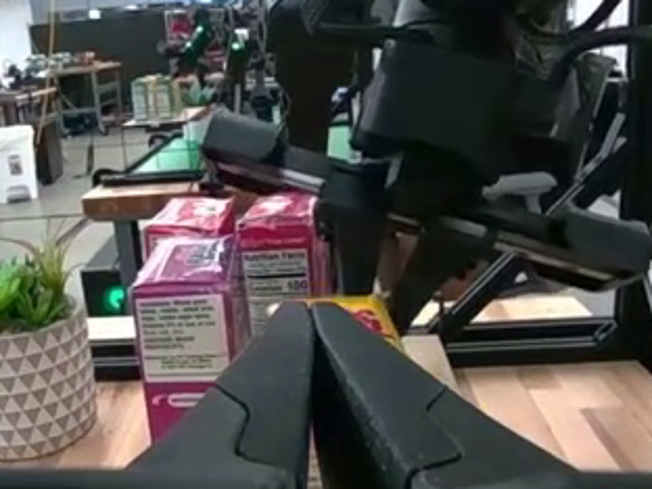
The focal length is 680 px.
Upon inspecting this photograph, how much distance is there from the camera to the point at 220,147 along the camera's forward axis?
0.283 meters

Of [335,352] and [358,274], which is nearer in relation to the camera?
[335,352]

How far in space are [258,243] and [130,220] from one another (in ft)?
5.022

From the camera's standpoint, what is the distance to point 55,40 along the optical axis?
5.269 metres

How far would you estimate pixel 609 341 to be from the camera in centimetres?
77.5

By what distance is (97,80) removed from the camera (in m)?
5.430

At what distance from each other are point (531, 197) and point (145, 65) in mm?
5537

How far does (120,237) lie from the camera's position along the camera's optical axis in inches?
73.09

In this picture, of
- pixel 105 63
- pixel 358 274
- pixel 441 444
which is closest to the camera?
pixel 441 444

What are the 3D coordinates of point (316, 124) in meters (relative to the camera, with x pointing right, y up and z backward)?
(-0.009, 0.107, -0.603)

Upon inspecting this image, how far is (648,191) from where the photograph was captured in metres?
0.713

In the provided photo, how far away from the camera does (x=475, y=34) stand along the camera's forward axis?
0.286 metres

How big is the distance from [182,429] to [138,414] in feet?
2.218

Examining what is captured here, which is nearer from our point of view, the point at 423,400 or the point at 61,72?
the point at 423,400

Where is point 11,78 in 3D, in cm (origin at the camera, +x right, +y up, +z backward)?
(-261.7, 138.2, -533.6)

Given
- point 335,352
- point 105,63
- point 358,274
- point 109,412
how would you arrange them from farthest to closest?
point 105,63 → point 109,412 → point 358,274 → point 335,352

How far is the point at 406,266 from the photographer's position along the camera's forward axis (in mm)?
286

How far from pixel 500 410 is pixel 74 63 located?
5398mm

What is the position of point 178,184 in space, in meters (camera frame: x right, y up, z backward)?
(-0.426, 0.172, -1.919)

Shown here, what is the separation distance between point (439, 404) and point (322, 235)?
9.01 inches

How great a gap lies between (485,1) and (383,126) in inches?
2.61

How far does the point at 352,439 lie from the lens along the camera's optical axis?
79 millimetres

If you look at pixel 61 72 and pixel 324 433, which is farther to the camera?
pixel 61 72
